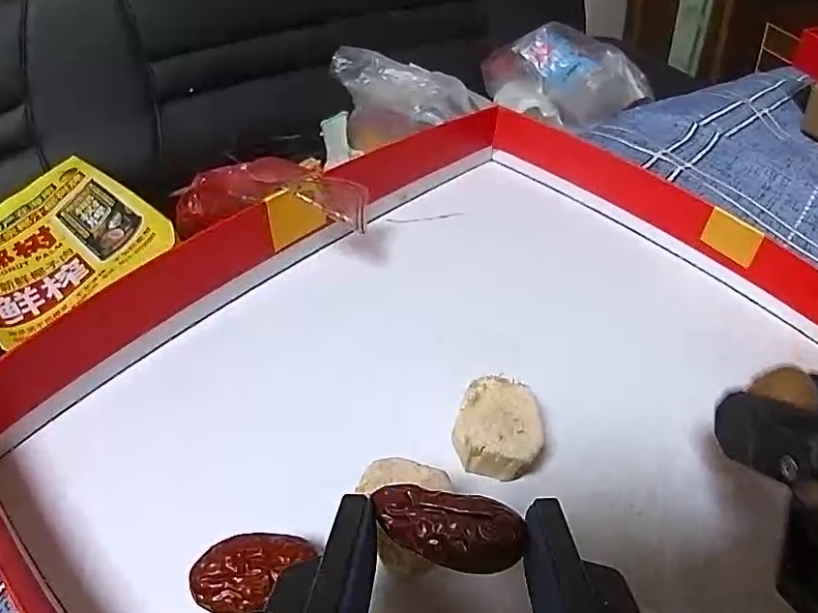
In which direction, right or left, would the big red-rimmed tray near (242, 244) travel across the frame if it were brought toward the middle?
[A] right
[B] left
A
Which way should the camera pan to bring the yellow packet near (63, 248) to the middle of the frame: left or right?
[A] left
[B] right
A
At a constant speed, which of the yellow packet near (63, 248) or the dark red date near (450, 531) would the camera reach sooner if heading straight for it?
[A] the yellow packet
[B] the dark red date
B
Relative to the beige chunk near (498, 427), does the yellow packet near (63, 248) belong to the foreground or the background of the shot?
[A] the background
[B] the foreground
A
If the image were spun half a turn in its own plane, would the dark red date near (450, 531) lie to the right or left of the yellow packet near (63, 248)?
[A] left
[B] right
A
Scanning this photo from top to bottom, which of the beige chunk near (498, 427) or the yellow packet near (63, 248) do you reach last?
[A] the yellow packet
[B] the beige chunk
B
